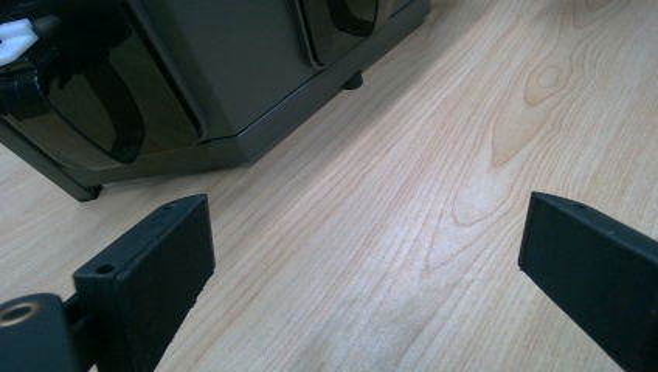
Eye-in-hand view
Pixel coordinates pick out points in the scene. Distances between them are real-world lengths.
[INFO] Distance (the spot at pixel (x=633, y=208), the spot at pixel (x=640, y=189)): 0.014 m
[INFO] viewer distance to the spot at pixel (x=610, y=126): 0.191 m
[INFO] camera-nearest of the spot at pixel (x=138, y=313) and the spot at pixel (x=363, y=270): The spot at pixel (x=138, y=313)
